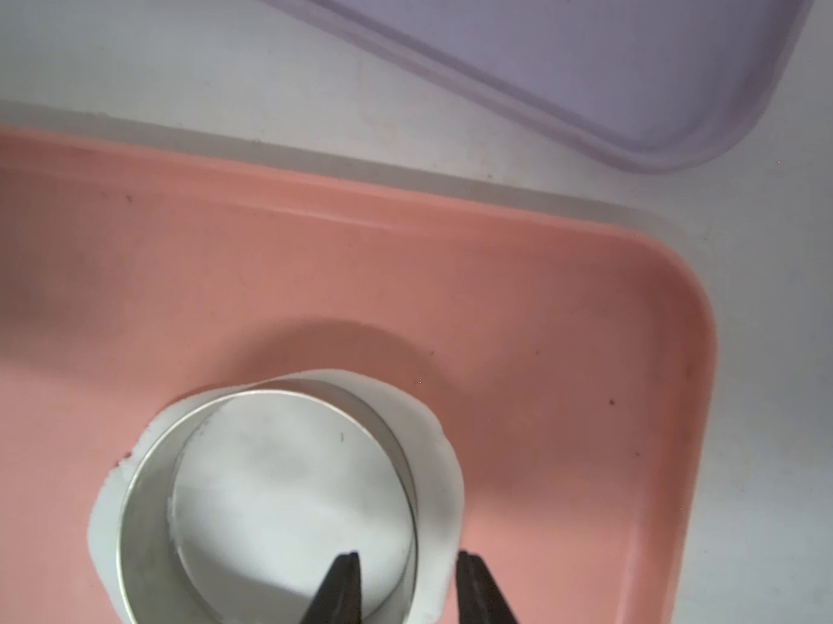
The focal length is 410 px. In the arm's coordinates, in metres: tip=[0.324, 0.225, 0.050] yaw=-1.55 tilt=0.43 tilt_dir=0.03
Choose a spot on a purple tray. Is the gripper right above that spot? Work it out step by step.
Purple tray: pixel (640, 71)
Spot straight below the gripper: (403, 535)
Offset right in the picture ≈ 0.078 m
Offset up in the picture ≈ 0.134 m
Picture right, in the arm's axes = (cos(yaw), sin(yaw)) = (cos(-1.55), sin(-1.55)) = (0.021, -1.000)
Picture up, in the arm's axes = (-sin(yaw), cos(yaw)) = (1.000, 0.021)
Move = offset right × picture right + offset up × picture up = 0.078 × (0.021, -1.000) + 0.134 × (1.000, 0.021) = (0.136, -0.075) m
New position = tip + move = (0.324, 0.225) + (0.136, -0.075) = (0.460, 0.150) m
Length of the move = √(0.136² + (-0.075)²) = 0.155 m
Lined up (within 0.02 m)? 0.155 ≥ 0.02, so no
